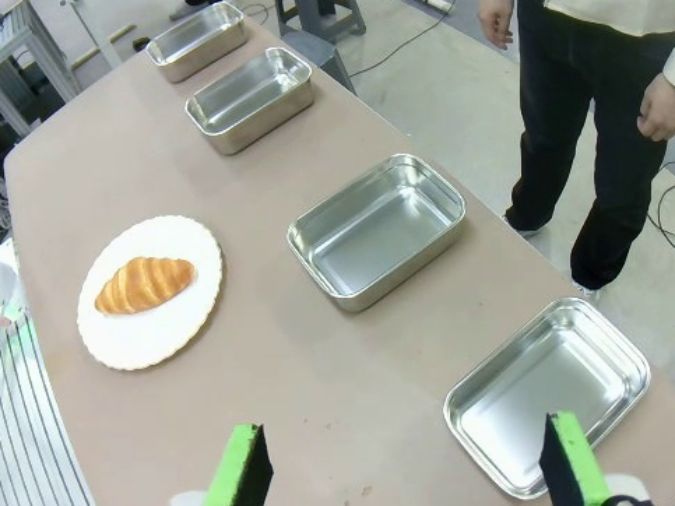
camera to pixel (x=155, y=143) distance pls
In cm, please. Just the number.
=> 80.0
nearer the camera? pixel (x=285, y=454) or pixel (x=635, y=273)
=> pixel (x=285, y=454)
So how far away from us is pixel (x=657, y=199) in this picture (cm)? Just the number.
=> 153.4
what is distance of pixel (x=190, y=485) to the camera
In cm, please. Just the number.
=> 49.4
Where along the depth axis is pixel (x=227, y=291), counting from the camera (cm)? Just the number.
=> 61.4
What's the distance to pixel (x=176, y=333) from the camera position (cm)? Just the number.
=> 58.3
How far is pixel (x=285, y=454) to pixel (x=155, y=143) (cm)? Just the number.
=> 55.9
